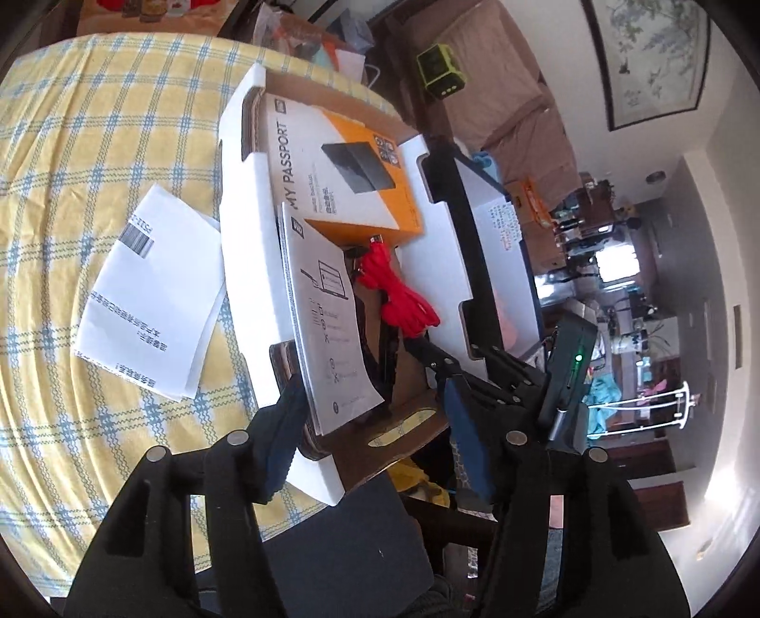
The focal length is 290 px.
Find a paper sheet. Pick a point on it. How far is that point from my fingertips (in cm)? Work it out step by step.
Where the fingertips would meet: pixel (377, 383), depth ≈ 13.1 cm
Paper sheet: pixel (341, 391), depth ≈ 13.3 cm
Forward = object depth - fingertip depth = 13.3 - 13.1 = 0.2 cm
Right of the fingertips ≈ -1.7 cm
Down from the fingertips ≈ 0.5 cm
Distance = sqrt(forward^2 + right^2 + down^2) = sqrt(0.2^2 + (-1.7)^2 + 0.5^2) = 1.8 cm
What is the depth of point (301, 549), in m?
0.156
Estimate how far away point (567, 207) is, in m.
2.090
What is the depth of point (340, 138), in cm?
19.1
